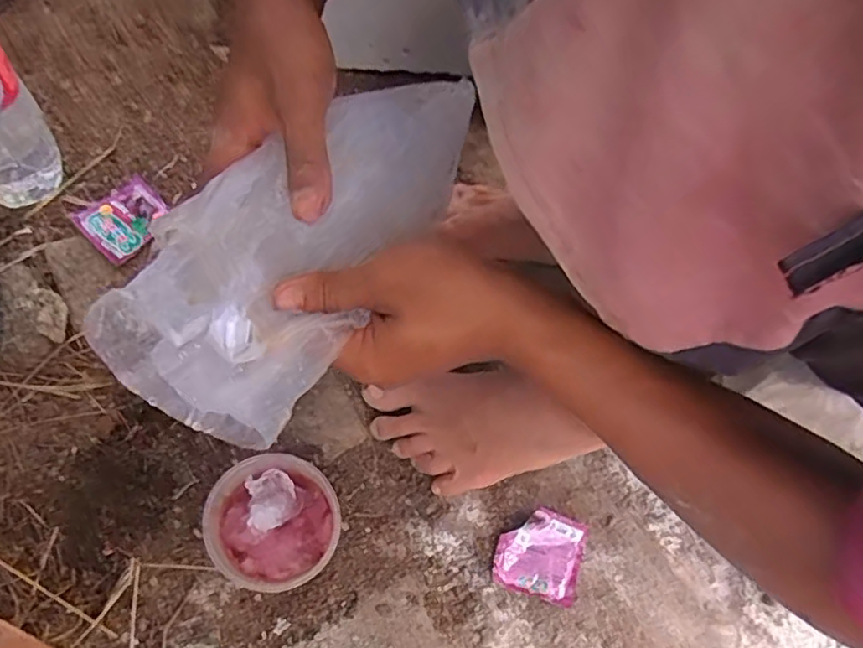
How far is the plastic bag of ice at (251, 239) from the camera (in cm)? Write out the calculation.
Edge pixels: (466, 80), (197, 431)
Real span ≈ 23.1 cm
Span in pixels = √((466 - 197)² + (431 - 80)²) = 442 px
Focal length ≈ 640 px
Depth = focal length · real span / span in pixels = 640 · 23.1 / 442 = 33.4 cm
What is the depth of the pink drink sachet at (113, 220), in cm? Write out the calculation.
Edge pixels: (92, 245), (154, 190)
Real span ≈ 8.1 cm
Span in pixels = √((154 - 92)² + (245 - 190)²) = 83 px
Depth = focal length · real span / span in pixels = 640 · 8.1 / 83 = 62.5 cm
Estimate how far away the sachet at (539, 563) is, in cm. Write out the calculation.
Edge pixels: (498, 539), (580, 566)
Real span ≈ 7.5 cm
Span in pixels = √((580 - 498)² + (566 - 539)²) = 86 px
Depth = focal length · real span / span in pixels = 640 · 7.5 / 86 = 55.8 cm
